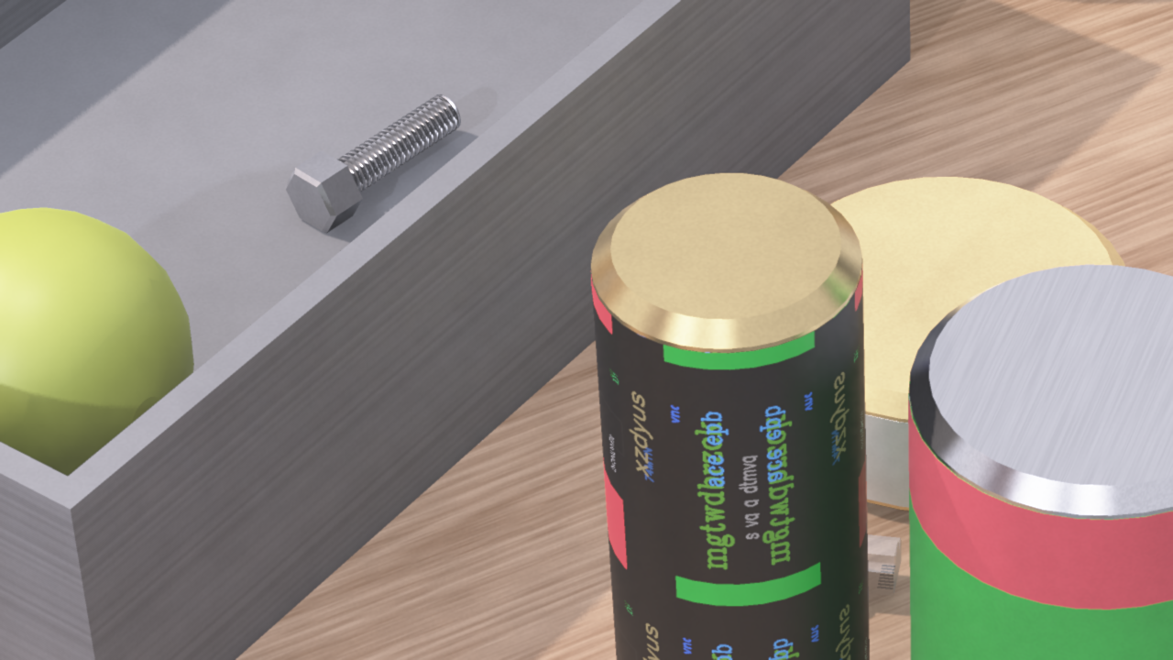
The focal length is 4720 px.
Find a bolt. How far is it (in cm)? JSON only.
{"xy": [345, 178], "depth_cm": 113.2}
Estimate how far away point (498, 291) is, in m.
1.064
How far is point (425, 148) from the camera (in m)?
1.154
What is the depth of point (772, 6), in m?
1.117
